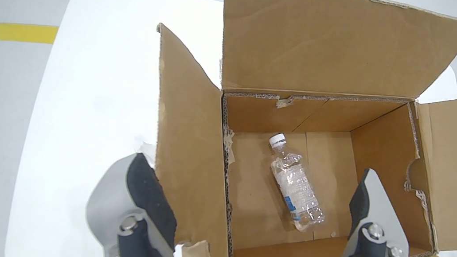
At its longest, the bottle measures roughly 7.1 in.
